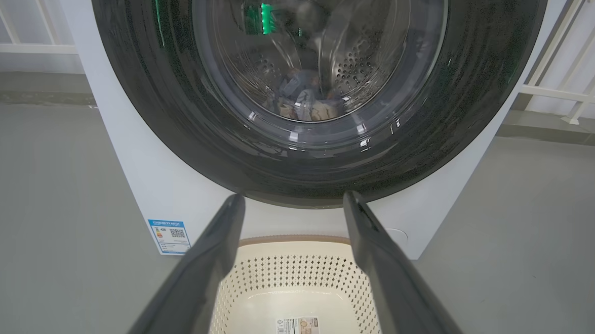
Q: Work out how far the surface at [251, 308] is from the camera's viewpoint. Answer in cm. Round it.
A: 47 cm.
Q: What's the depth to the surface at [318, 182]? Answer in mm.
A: 368 mm.
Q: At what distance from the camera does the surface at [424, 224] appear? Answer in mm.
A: 485 mm.
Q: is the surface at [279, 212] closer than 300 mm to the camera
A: No.
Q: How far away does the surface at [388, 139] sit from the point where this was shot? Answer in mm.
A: 345 mm.
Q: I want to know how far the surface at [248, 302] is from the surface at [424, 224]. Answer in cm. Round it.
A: 38 cm.
